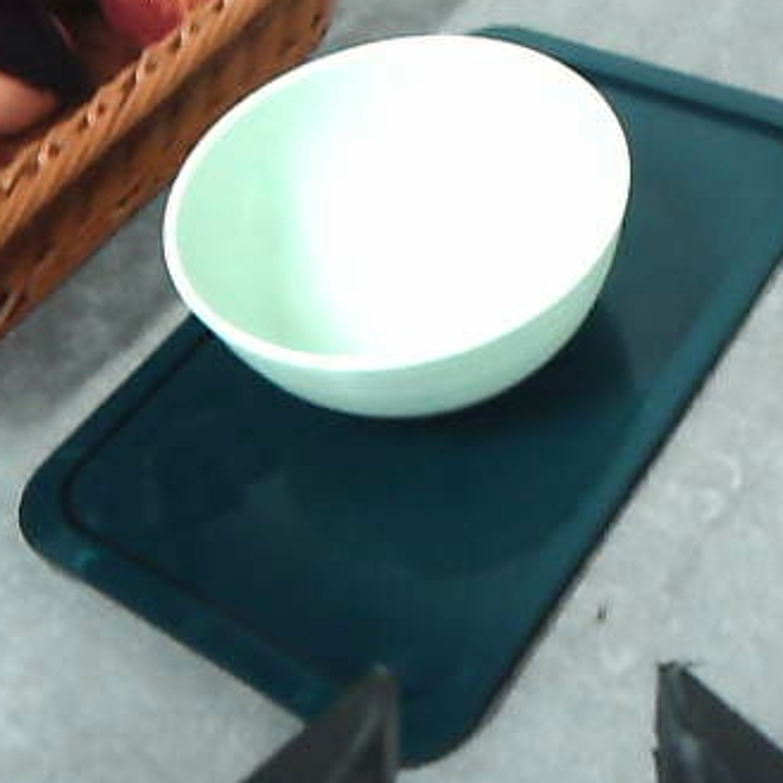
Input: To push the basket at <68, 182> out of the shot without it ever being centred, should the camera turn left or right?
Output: right
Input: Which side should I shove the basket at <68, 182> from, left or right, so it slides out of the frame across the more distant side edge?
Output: left
